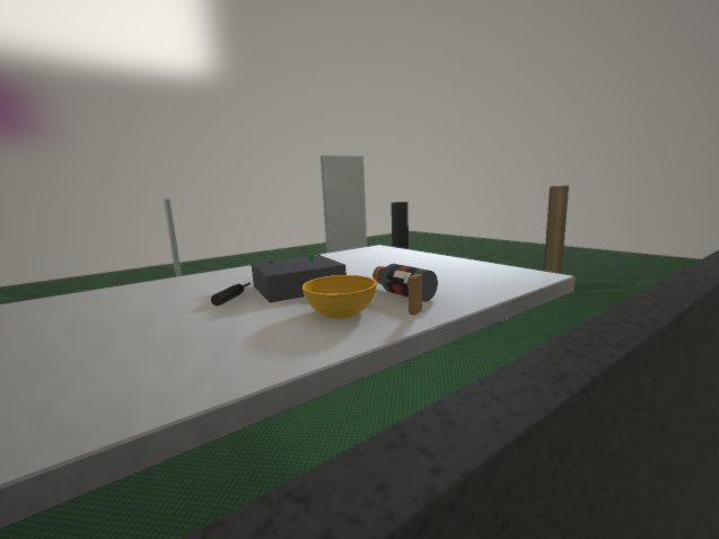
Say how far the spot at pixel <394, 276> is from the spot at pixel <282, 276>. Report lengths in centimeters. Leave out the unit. 17.5
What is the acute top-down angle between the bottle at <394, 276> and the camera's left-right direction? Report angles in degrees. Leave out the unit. 52
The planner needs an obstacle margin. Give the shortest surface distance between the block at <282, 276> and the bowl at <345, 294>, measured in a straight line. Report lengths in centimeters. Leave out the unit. 5.5
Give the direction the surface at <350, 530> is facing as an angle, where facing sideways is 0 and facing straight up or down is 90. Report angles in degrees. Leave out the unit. 90
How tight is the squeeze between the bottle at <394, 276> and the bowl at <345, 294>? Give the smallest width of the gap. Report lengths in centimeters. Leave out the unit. 4.8
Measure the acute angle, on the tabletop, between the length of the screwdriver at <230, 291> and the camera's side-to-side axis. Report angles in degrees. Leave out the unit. 78
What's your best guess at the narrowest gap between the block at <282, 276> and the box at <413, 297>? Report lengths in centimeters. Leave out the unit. 15.8
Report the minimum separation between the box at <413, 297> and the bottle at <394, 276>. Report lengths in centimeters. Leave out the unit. 2.0
